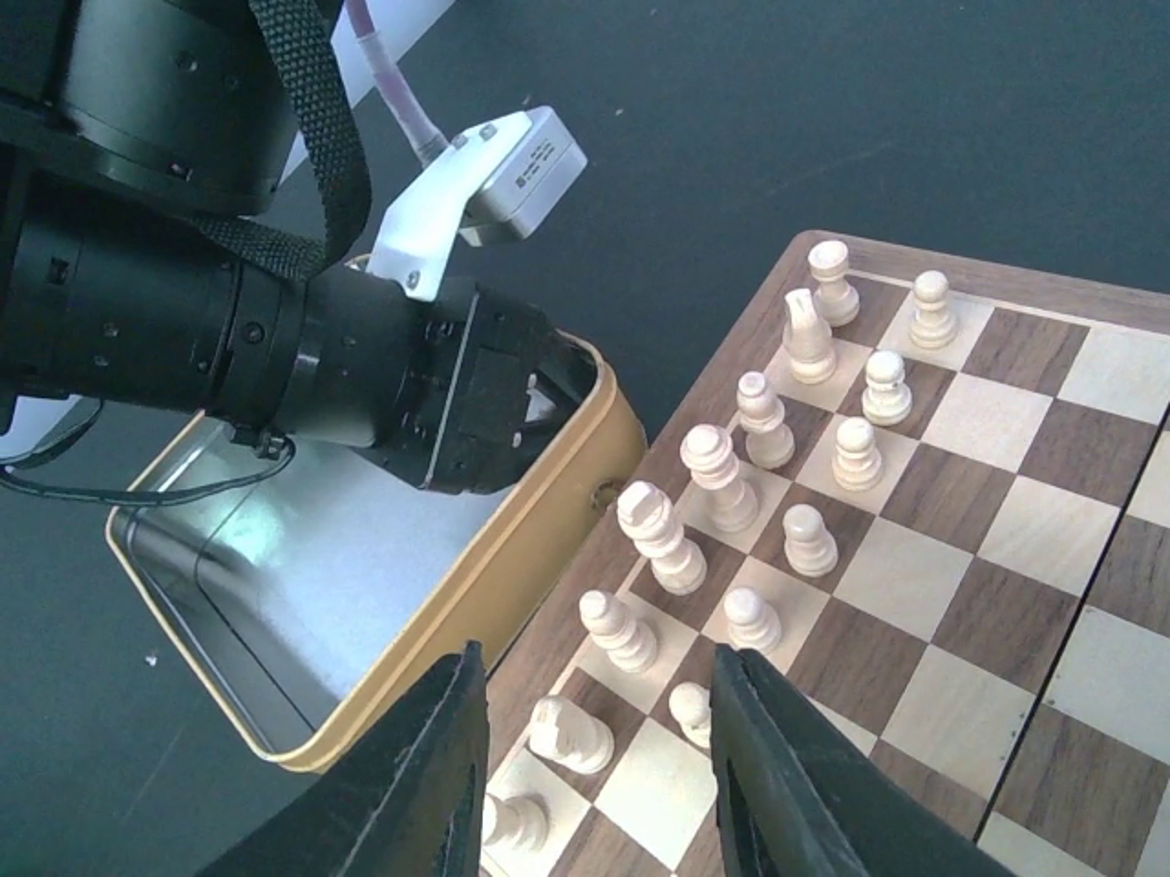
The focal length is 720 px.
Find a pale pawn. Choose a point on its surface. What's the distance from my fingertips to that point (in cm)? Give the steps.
Where the fingertips would meet: pixel (598, 689), depth ≈ 9.6 cm
Pale pawn: pixel (761, 410), depth ≈ 22.6 cm
Ahead = object depth − fingertip depth = 22.6 − 9.6 = 13.0 cm
Right of the fingertips ≈ 5.5 cm
Down from the fingertips ≈ -4.3 cm
Straight-line distance = √(ahead² + right² + down²) = √(13.0² + 5.5² + (-4.3)²) = 14.8 cm
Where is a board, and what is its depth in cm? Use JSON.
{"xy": [927, 644], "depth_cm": 20.3}
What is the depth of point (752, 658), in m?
0.085
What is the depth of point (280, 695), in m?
0.302
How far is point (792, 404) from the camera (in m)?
0.262
